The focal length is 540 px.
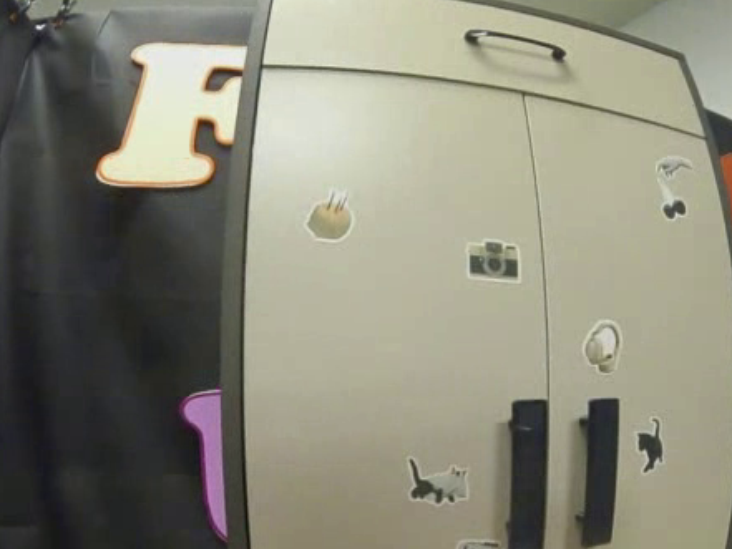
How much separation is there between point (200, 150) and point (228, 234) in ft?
1.379

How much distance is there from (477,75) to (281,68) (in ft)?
0.596

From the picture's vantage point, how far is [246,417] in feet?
1.157

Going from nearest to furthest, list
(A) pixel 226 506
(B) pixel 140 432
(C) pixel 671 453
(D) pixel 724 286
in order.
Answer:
1. (A) pixel 226 506
2. (C) pixel 671 453
3. (D) pixel 724 286
4. (B) pixel 140 432

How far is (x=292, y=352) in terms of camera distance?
1.216 ft

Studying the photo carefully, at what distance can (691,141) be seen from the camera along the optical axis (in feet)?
1.666

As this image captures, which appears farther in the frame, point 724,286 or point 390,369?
point 724,286

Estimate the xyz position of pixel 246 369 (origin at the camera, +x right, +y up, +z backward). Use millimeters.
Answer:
(-85, -74, -362)

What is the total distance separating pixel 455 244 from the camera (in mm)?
414

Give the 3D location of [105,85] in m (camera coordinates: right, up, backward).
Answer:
(-0.413, 0.367, -0.742)

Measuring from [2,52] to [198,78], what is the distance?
0.343m

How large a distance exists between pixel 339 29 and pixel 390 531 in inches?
19.83

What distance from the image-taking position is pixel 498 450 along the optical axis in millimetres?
373

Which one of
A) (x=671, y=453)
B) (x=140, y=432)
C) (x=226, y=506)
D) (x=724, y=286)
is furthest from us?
(x=140, y=432)

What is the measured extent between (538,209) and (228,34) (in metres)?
0.662

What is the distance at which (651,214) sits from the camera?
1.518ft

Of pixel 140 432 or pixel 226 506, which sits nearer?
pixel 226 506

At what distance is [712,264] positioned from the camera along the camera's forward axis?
1.518 ft

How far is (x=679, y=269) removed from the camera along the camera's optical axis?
45.2 cm

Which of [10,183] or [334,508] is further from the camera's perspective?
[10,183]

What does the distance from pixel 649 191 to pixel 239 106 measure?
1.281 feet

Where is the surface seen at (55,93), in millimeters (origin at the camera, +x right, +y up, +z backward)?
(-502, 364, -727)

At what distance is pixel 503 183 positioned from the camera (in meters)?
0.439
